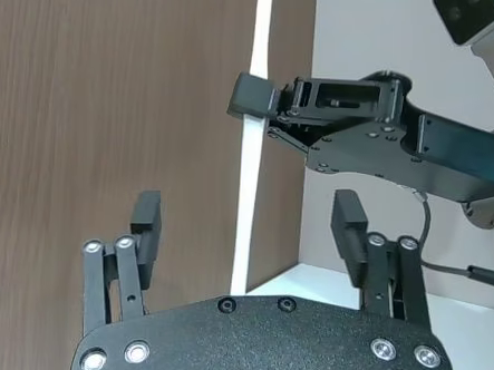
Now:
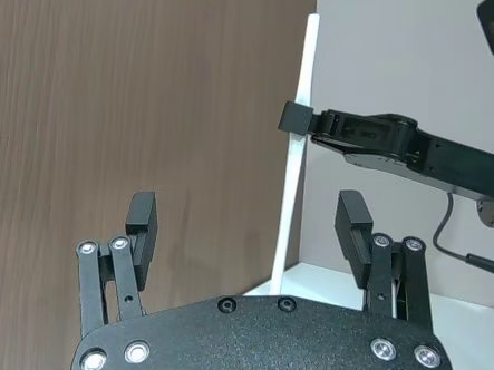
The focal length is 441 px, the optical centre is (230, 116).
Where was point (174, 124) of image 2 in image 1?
[174, 125]
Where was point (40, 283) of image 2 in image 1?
[40, 285]
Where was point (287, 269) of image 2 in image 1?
[287, 269]
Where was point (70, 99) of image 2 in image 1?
[70, 101]
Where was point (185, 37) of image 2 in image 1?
[185, 38]
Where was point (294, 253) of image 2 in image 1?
[294, 254]
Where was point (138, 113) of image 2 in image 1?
[138, 114]
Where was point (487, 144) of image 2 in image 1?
hidden
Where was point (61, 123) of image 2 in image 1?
[61, 124]
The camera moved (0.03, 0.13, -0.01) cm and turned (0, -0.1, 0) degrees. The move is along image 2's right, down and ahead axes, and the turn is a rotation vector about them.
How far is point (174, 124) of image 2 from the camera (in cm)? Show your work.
Same point in image 1: (174, 125)
Lens distortion: small
Corrected for the turn = (174, 125) rotated by (0, 0.1, 0) degrees = (175, 125)
Shift in x = 175 − 174 = 1 px, too small to triangulate
Estimated depth ≈ 49.2 cm
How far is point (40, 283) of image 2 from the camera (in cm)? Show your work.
Same point in image 1: (40, 285)
Lens distortion: small
Corrected for the turn = (40, 285) rotated by (0, 0.1, 0) degrees = (41, 285)
Shift in y = 285 − 283 = 2 px, too small to triangulate
Estimated depth ≈ 36.0 cm
